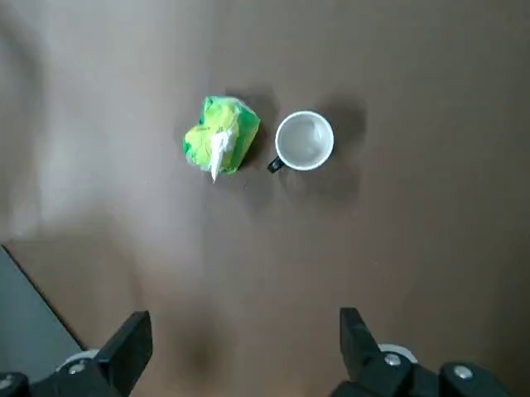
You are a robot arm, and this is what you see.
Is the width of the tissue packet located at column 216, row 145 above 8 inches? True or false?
False

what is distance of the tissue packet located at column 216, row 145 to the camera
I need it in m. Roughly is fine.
0.53 meters

